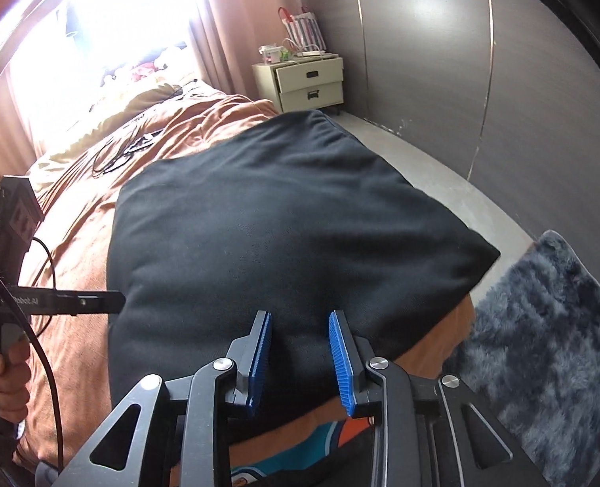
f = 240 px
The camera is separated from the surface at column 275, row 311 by 4.4 inches.
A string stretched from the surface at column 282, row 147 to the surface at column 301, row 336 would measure 6.2 inches.
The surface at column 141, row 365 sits 3.8 inches from the camera.
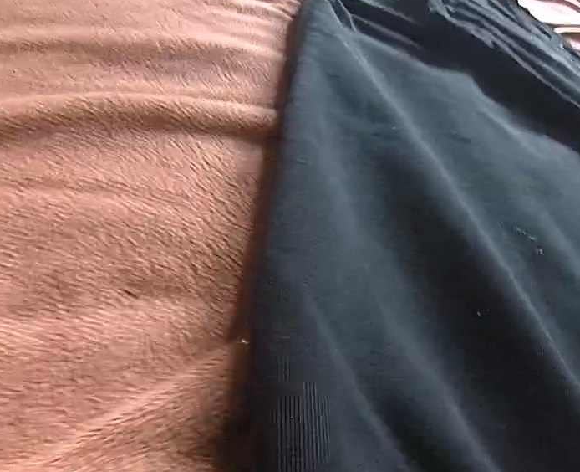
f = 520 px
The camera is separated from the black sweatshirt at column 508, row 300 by 6.2 inches.
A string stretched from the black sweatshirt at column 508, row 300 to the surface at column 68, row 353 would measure 5.2 inches.
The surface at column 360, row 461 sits 4.1 inches from the camera.
